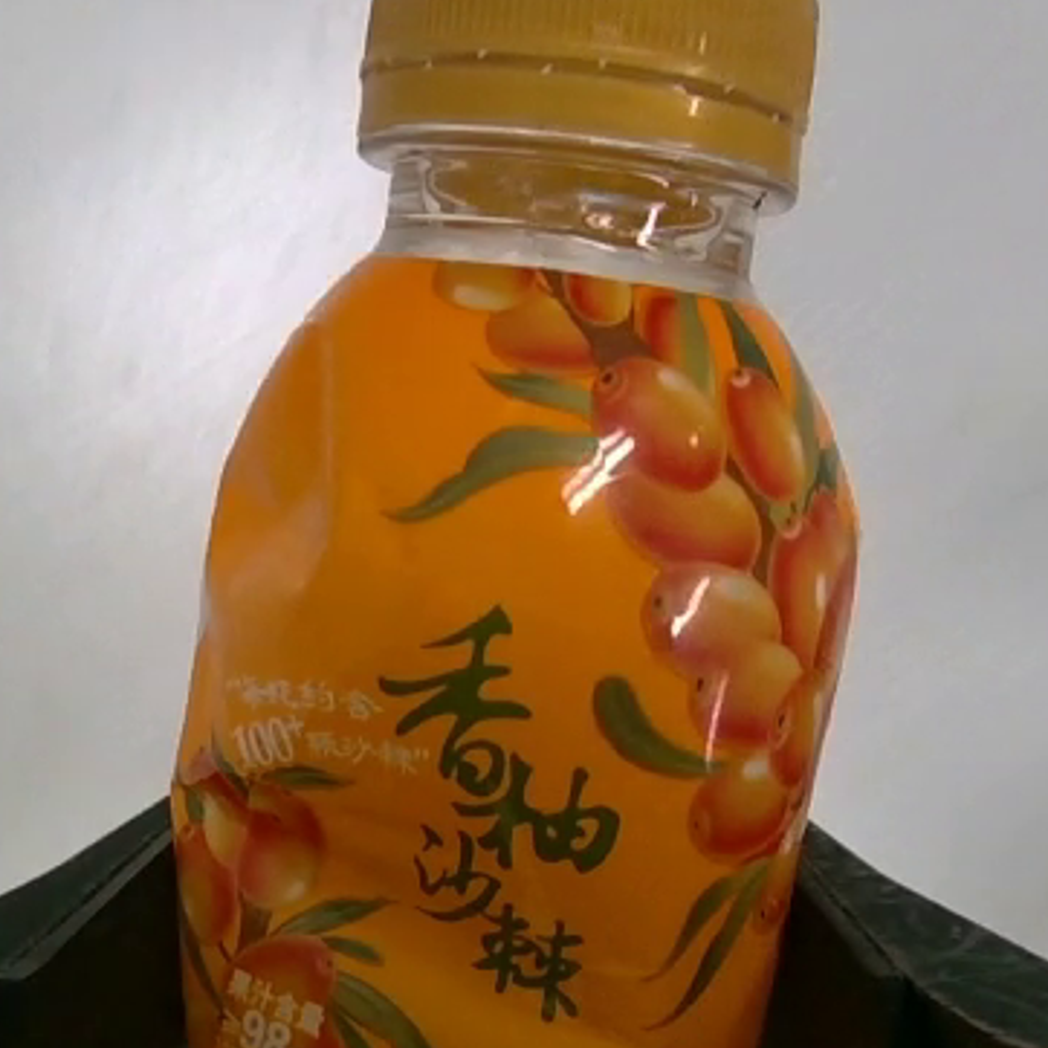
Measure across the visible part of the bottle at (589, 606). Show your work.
True span ≈ 5.7 cm
Endpoints: (210, 551), (843, 643)
Span in pixels = sqrt((843 - 210)^2 + (643 - 551)^2) = 640 px
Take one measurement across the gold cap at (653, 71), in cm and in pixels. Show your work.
True span ≈ 3.7 cm
Endpoints: (368, 46), (812, 86)
Span in pixels = sqrt((812 - 368)^2 + (86 - 46)^2) = 446 px
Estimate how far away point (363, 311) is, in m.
0.092
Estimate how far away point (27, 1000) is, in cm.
8.7
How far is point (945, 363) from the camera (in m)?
0.308
